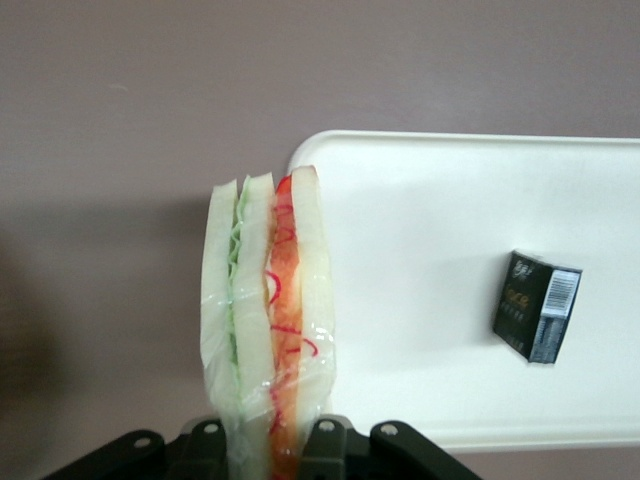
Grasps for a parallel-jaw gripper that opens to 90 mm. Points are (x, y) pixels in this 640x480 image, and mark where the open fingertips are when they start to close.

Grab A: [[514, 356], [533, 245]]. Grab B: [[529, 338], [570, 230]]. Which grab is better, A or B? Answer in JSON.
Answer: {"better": "A", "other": "finger_hits_object"}

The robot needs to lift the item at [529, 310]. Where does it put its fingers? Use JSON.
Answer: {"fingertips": [[517, 357], [550, 249]]}

